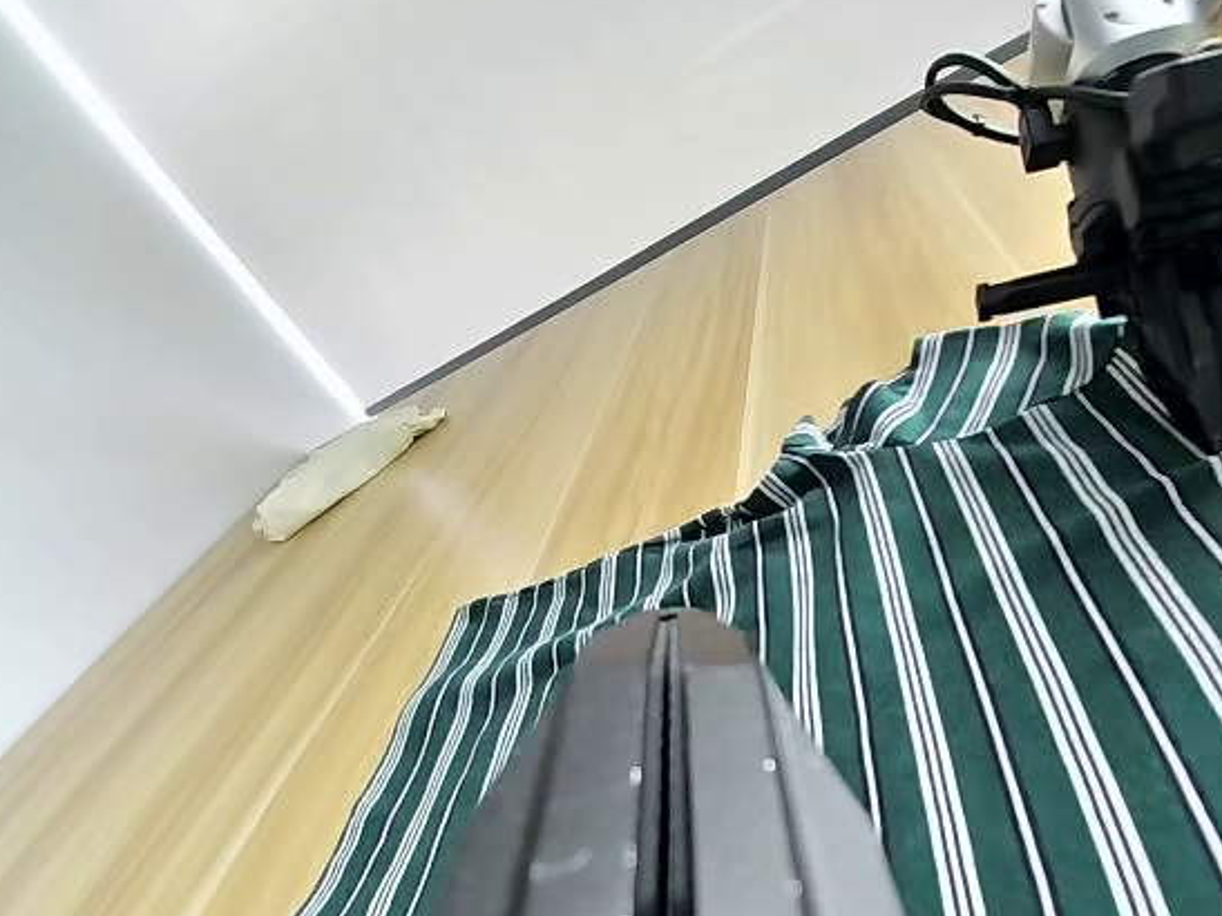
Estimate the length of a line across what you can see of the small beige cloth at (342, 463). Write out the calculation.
Actual size ~ 20.7 cm
Edge pixels: (253, 528), (418, 409)
Size in the image = sqrt((418 - 253)**2 + (528 - 409)**2) = 203 px
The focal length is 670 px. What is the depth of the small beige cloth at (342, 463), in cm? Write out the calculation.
Distance from the camera = focal length * actual size / size in the image = 670 * 20.7 / 203 = 68.3 cm
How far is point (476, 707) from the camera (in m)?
0.326
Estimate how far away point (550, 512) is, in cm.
44.0
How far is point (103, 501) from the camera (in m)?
0.717
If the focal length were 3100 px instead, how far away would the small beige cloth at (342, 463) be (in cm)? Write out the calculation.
Distance from the camera = focal length * actual size / size in the image = 3100 * 20.7 / 203 = 316.1 cm
